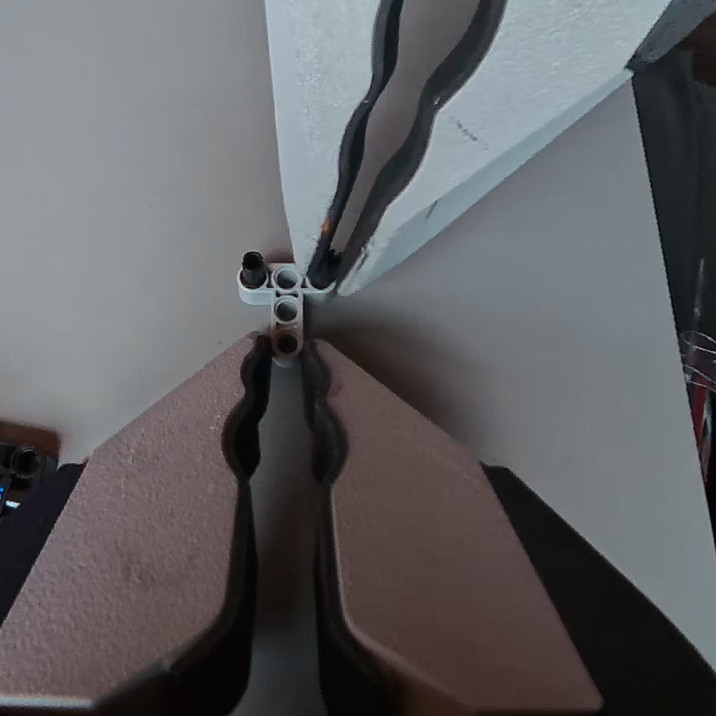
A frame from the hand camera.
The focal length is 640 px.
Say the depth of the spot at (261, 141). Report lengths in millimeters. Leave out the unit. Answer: 171
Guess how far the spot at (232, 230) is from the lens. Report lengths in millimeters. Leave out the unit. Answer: 162
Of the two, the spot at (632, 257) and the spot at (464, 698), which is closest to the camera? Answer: spot at (464, 698)
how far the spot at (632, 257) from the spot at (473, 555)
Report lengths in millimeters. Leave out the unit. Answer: 119
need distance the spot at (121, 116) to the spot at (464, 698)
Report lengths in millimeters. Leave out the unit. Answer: 159
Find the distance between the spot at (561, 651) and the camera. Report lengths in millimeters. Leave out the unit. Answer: 70
